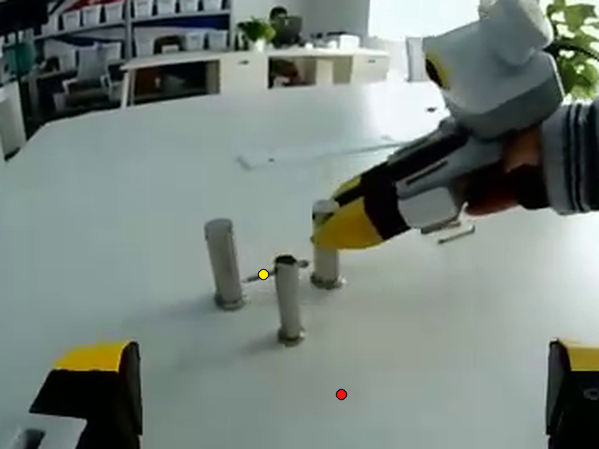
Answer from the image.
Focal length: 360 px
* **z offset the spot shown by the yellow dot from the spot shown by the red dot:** 9 centimetres
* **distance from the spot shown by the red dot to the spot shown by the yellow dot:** 12 centimetres
